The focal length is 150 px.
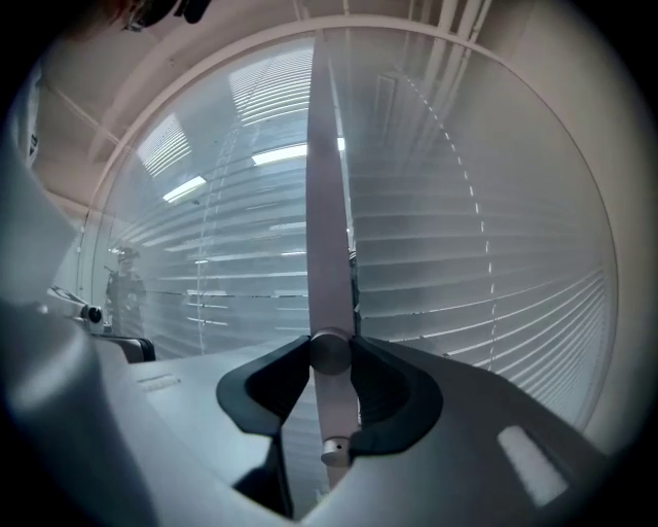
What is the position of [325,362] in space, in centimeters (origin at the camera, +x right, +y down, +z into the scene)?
(-0.3, 7.0, 9.5)

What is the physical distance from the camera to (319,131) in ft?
0.410

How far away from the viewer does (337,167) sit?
0.121 meters

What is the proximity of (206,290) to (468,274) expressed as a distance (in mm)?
344

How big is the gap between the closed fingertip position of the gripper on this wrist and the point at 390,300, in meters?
0.083

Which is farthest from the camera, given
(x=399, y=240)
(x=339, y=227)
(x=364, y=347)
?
(x=399, y=240)

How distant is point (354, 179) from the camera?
6.92 inches

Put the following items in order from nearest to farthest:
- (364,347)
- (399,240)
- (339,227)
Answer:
(364,347) → (339,227) → (399,240)

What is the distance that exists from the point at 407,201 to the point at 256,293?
0.213 metres

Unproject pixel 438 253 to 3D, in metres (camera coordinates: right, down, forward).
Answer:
(0.121, -0.008, 0.152)

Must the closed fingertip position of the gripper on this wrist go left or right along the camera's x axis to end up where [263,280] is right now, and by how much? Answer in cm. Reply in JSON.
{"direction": "left", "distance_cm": 7.3}

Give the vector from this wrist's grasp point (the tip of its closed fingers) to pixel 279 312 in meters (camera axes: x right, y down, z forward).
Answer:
(-0.052, 0.007, 0.064)

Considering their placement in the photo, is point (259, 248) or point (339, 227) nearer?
point (339, 227)

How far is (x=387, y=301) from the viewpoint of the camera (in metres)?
0.152

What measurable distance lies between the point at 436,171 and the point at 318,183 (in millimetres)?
167

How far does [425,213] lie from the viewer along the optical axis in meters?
0.160

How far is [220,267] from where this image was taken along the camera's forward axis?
190mm

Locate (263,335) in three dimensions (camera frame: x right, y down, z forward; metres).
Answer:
(-0.080, 0.091, 0.171)

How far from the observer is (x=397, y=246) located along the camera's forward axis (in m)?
0.159

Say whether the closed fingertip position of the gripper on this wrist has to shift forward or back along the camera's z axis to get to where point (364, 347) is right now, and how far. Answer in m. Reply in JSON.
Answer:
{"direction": "back", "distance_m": 0.027}

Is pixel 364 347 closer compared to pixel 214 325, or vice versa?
pixel 364 347

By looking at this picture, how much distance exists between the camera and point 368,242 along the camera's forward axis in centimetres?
16.3

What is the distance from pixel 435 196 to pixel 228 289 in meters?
0.291

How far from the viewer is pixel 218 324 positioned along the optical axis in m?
0.181

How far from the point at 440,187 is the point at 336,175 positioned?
14.3cm

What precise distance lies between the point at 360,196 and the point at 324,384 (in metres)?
0.186
